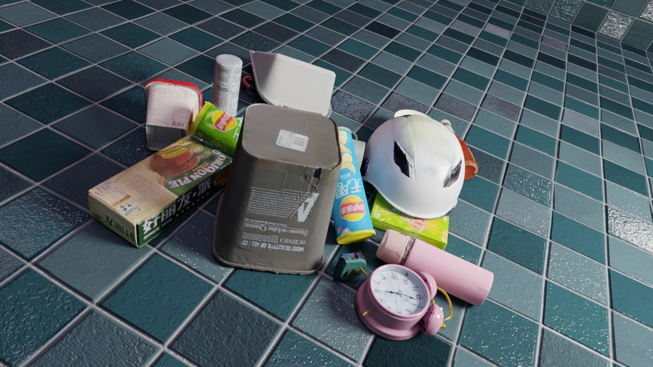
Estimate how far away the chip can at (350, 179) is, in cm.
87.3
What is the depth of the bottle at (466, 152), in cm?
116.5
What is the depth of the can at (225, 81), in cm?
104.9
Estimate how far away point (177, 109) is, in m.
0.90
